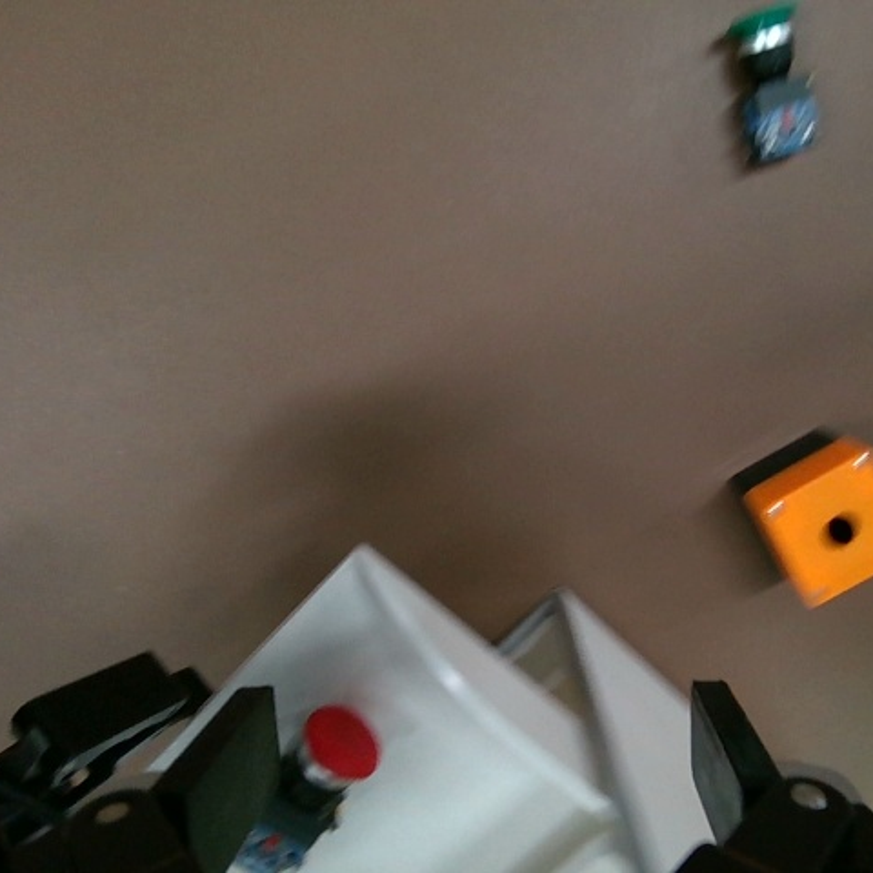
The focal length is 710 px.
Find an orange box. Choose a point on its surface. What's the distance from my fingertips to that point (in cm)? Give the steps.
Where the fingertips would meet: at (485, 695), depth ≈ 16.4 cm
Orange box: at (821, 499), depth ≈ 42.4 cm
Forward = object depth - fingertip depth = 42.4 - 16.4 = 26.0 cm
Right of the fingertips ≈ 18.6 cm
Down from the fingertips ≈ -2.4 cm
Straight-line distance = sqrt(forward^2 + right^2 + down^2) = sqrt(26.0^2 + 18.6^2 + (-2.4)^2) = 32.1 cm
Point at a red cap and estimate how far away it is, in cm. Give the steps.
Position in the image: (342, 746)
Edge pixels: (323, 708), (359, 779)
Size in pixels = sqrt((359 - 323)^2 + (779 - 708)^2) = 80 px
Actual size ≈ 3.5 cm
Depth = focal length * actual size / size in pixels = 710 * 3.5 / 80 = 31.1 cm
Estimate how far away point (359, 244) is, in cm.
42.8
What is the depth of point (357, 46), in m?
0.400
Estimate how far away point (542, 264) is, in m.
0.438
